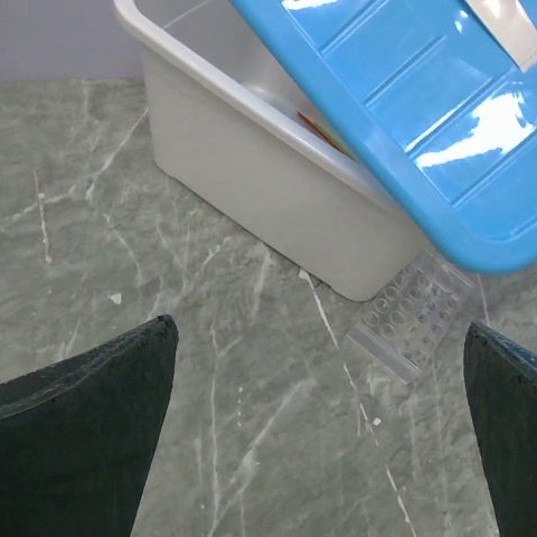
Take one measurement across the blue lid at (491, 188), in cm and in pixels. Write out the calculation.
Actual size ~ 13.8 cm
Edges: (491, 36), (491, 272)
Size in the image = 272 - 36 = 236 px
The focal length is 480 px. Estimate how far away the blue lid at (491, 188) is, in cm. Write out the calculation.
Depth = focal length * actual size / size in the image = 480 * 13.8 / 236 = 28.1 cm
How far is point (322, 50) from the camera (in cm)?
27.3
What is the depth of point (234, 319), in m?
0.450
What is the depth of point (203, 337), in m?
0.432
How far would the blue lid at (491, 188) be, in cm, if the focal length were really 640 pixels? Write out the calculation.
Depth = focal length * actual size / size in the image = 640 * 13.8 / 236 = 37.4 cm
